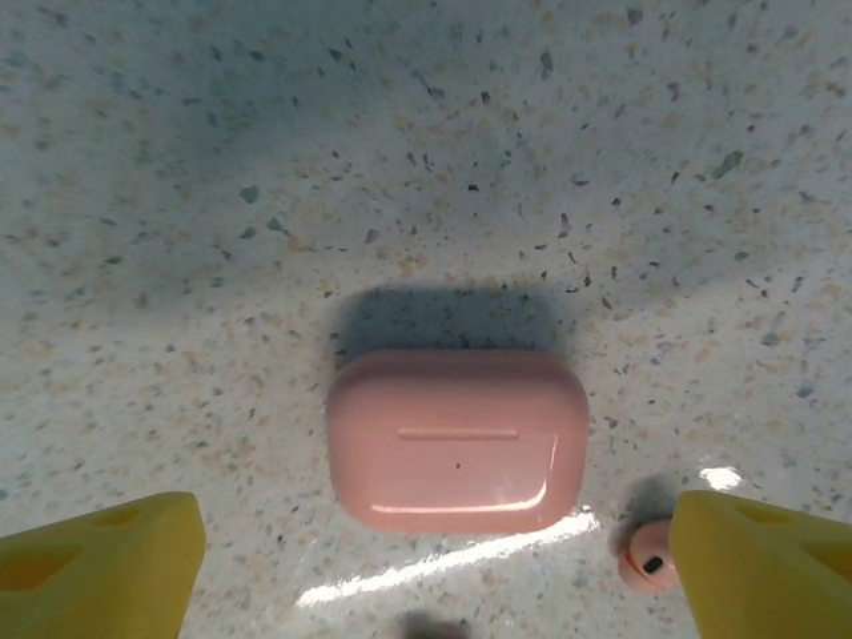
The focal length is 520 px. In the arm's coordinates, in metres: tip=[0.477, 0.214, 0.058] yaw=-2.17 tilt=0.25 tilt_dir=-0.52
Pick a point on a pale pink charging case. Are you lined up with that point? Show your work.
Pale pink charging case: at (450, 439)
Where the gripper would land: (437, 463)
Error right in the image ≈ 0.003 m
Error up in the image ≈ 0.006 m
Image right, in the arm's axes = (cos(yaw), sin(yaw)) = (cos(-2.17), sin(-2.17)) = (-0.564, -0.826)
Image up, in the arm's axes = (-sin(yaw), cos(yaw)) = (0.826, -0.564)
Move = error right × image right + error up × image up = 0.003 × (-0.564, -0.826) + 0.006 × (0.826, -0.564) = (0.003, -0.006) m
Target = tip + move = (0.477, 0.214) + (0.003, -0.006) = (0.480, 0.208) m
Distance to move = √(0.003² + (-0.006)²) = 0.007 m
Lined up (within 0.02 m)? 0.007 < 0.02, so yes
